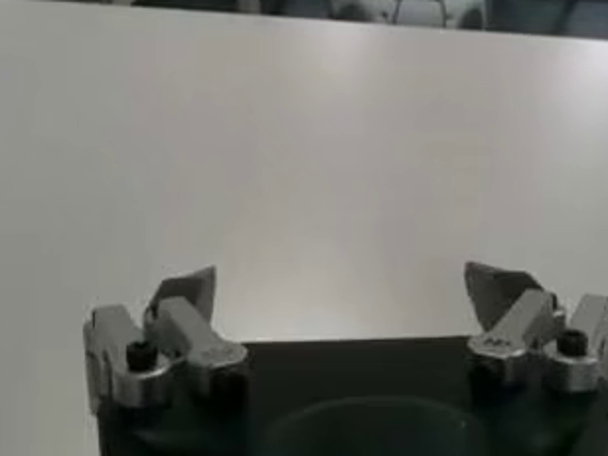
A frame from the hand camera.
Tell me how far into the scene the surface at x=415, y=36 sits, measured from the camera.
Estimated at 57.0 centimeters.

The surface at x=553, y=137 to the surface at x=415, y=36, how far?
I'd say 18.2 centimeters.

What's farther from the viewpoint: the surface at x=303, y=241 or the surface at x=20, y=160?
The farther one is the surface at x=20, y=160.

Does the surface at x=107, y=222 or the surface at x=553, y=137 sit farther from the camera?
the surface at x=553, y=137

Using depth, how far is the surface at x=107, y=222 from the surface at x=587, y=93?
Straight line: 36.8 centimeters.

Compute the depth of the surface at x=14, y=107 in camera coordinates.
The depth is 47.0 centimeters.

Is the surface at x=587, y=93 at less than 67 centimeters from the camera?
Yes

